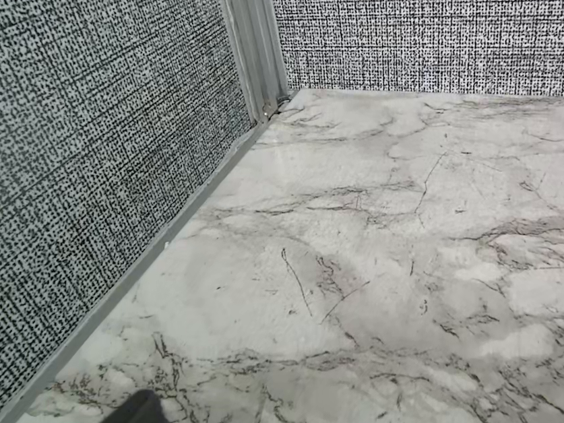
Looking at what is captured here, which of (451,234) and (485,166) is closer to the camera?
(451,234)

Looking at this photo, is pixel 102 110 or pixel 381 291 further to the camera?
pixel 102 110

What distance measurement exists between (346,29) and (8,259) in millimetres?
366

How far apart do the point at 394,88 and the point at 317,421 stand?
0.376 meters

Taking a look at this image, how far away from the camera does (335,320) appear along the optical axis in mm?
259

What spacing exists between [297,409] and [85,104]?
0.880 ft

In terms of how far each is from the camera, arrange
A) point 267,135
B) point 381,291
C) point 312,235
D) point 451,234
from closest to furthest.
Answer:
point 381,291 < point 451,234 < point 312,235 < point 267,135

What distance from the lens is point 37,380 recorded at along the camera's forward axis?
0.283 metres

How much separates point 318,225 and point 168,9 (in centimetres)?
25.1

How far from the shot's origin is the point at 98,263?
0.396 m

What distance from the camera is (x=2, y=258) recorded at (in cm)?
33.6

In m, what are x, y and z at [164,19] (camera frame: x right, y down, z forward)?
(-0.104, -0.167, 0.427)

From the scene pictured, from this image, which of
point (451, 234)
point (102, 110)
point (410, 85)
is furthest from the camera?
point (410, 85)

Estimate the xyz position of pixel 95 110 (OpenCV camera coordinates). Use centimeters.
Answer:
(-14.0, -7.6, 38.2)

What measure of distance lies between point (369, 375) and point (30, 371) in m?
0.245

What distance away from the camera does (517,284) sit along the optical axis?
248mm

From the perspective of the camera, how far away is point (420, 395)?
0.718ft

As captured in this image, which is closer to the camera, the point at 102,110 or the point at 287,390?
the point at 287,390

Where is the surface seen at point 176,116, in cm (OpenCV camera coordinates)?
(-9.6, -8.7, 45.3)

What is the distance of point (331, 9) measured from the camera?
0.491 meters

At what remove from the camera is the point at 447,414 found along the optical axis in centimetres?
20.9

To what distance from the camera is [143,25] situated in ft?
1.347

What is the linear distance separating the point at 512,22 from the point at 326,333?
0.360 meters
